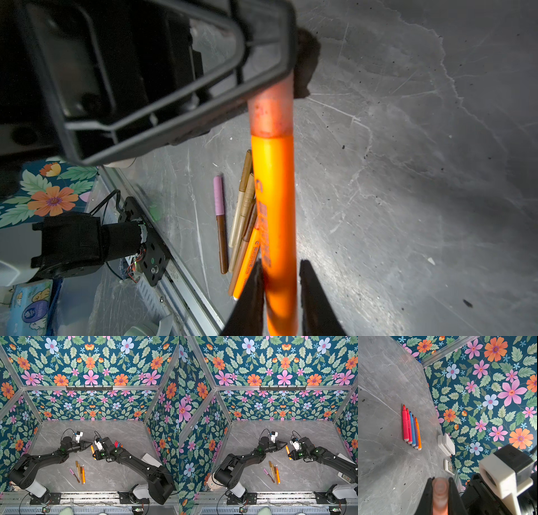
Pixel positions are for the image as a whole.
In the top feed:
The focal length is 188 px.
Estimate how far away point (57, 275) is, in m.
0.27
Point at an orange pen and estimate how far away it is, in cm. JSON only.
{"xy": [273, 203], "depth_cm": 7.1}
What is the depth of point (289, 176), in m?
0.07
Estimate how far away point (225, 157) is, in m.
0.31
